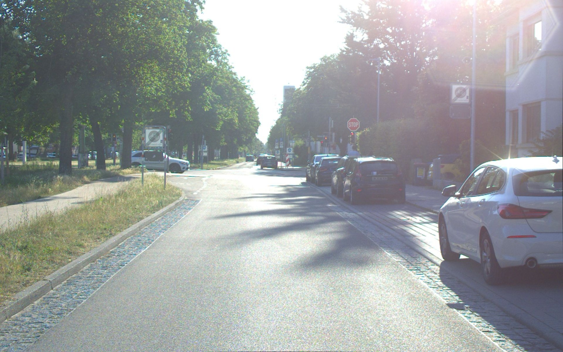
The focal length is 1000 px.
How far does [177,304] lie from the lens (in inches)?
389

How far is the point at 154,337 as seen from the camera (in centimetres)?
818

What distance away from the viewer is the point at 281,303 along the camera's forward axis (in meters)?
9.98

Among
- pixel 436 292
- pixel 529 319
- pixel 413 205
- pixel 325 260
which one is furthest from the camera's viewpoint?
pixel 413 205

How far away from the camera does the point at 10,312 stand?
9315 millimetres

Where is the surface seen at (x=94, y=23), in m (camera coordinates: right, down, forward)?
(-6.82, -5.45, 37.10)

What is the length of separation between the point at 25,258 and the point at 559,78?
2468cm

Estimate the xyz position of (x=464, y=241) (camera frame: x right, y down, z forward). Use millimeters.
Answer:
(2448, 914, 13304)

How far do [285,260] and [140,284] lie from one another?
294 cm

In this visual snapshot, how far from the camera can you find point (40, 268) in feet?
39.4

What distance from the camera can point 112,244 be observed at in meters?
15.3

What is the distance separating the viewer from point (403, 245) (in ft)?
54.9

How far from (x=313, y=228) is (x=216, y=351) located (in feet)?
39.9

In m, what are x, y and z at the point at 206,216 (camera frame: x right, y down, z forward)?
(-1.64, 0.97, 22.47)

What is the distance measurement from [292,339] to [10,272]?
442 centimetres

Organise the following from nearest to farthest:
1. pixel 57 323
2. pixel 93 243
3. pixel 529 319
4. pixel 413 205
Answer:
pixel 57 323 < pixel 529 319 < pixel 93 243 < pixel 413 205

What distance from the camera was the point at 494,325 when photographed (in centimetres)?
918

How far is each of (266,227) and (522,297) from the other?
954 centimetres

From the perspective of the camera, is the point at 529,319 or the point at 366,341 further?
the point at 529,319

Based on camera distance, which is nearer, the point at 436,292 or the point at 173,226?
the point at 436,292

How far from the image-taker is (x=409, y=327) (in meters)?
8.84

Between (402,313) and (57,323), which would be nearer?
(57,323)

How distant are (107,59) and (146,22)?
227 inches
